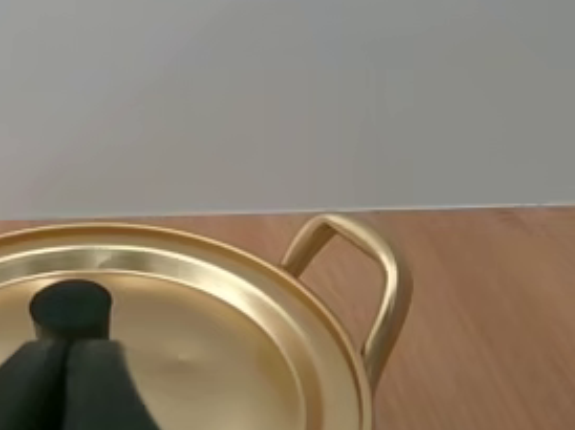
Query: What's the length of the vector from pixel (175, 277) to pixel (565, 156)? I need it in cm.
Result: roughly 26.6 centimeters
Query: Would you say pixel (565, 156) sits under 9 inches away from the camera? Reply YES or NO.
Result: NO
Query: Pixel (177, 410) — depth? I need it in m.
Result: roughly 0.228 meters
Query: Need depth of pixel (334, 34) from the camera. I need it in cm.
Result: roughly 40.7 centimeters
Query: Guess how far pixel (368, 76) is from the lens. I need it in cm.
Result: roughly 42.1 centimeters
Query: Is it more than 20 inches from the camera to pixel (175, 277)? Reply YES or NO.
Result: NO
